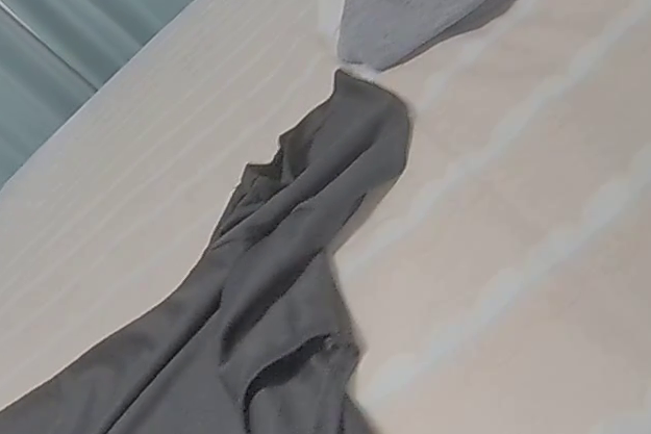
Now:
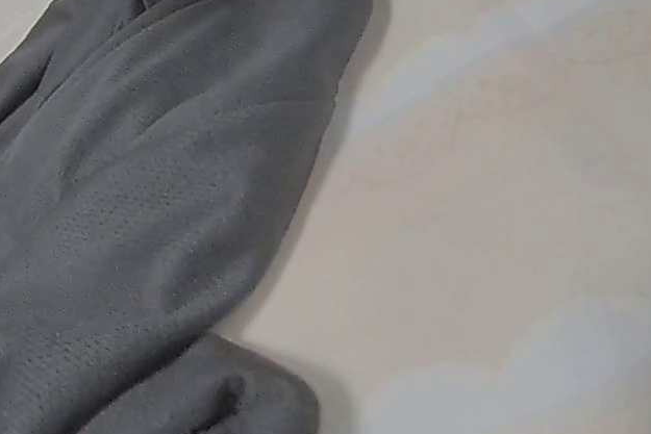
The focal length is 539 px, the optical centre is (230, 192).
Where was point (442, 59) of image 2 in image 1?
[509, 284]
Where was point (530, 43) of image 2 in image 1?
[561, 266]
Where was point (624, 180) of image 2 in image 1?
[623, 344]
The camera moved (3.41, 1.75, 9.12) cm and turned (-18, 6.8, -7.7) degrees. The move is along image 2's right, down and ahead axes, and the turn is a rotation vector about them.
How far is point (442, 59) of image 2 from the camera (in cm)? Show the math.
Same point in image 1: (509, 284)
Lens distortion: too large to triangulate
Depth by eye ≈ 12.8 cm
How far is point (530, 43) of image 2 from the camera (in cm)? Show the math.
Same point in image 1: (561, 266)
Lens distortion: too large to triangulate
Depth by eye ≈ 11.6 cm
